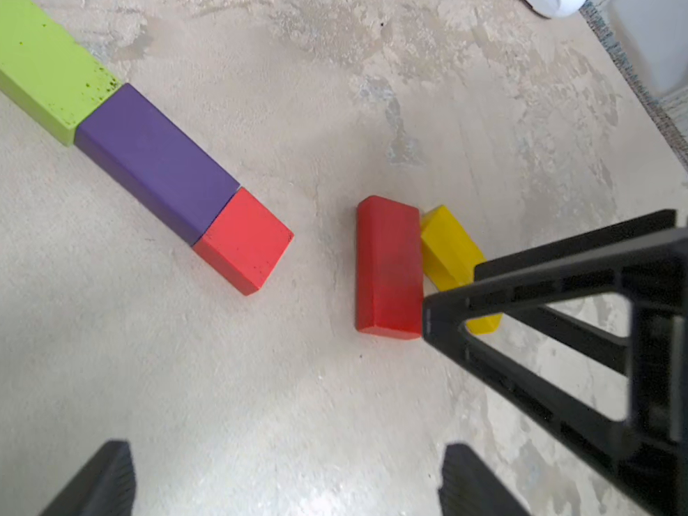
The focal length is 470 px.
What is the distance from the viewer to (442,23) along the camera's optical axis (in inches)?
13.40

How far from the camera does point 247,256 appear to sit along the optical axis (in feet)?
0.612

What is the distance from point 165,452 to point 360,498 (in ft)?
0.273

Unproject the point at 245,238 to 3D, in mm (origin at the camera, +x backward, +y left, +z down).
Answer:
(-188, 41, -8)

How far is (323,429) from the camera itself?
0.203 meters

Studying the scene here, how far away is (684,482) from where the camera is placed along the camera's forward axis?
0.135 meters

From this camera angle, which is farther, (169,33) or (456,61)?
(456,61)

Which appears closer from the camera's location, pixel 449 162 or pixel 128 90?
pixel 128 90

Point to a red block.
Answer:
[388, 266]

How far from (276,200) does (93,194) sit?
0.265 ft

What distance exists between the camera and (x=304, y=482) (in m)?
0.193

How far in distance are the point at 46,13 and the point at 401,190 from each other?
18.9 centimetres

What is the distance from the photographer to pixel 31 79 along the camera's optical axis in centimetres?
15.6

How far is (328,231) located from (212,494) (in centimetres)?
11.6

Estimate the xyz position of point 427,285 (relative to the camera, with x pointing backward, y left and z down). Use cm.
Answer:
(-25.9, -4.3, 1.2)

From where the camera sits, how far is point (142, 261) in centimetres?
17.7

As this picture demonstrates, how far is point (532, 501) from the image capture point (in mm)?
257

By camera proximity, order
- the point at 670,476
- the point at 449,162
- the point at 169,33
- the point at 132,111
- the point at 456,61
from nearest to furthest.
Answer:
the point at 670,476, the point at 132,111, the point at 169,33, the point at 449,162, the point at 456,61
